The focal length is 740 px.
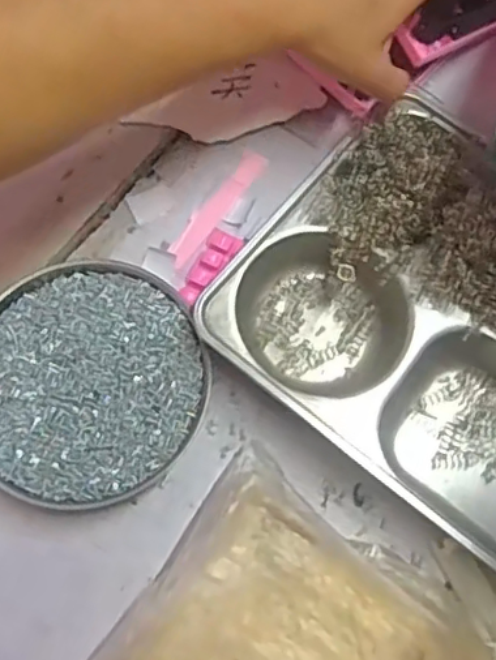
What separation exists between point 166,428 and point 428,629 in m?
0.167

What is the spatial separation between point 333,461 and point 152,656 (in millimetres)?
137

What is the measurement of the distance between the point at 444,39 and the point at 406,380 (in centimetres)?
23.1

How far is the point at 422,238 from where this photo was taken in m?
0.427

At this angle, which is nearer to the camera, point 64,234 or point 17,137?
point 17,137

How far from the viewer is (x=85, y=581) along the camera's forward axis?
1.329 feet

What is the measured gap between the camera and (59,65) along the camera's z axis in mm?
292

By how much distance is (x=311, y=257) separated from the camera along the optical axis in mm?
456

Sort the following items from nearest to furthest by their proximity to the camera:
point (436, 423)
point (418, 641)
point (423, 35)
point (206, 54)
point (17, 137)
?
point (17, 137) → point (206, 54) → point (418, 641) → point (436, 423) → point (423, 35)

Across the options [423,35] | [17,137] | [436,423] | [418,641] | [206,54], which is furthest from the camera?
[423,35]

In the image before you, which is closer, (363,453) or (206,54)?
(206,54)

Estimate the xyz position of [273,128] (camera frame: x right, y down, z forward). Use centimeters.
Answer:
(1.7, -13.6, 48.6)

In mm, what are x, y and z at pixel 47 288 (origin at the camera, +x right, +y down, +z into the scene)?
(-117, -25, 437)

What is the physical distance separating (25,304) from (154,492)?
0.130m

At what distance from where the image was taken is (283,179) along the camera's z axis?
48.0cm

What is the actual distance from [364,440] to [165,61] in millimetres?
224

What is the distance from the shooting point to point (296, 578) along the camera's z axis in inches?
15.11

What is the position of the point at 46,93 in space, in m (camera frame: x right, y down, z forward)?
(-0.083, -0.097, 0.297)

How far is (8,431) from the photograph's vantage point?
41.0 centimetres

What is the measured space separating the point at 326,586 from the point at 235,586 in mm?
46

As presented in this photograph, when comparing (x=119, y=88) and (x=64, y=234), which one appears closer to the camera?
(x=119, y=88)

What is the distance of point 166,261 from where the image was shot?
0.460m

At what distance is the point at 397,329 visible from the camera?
42.3 cm
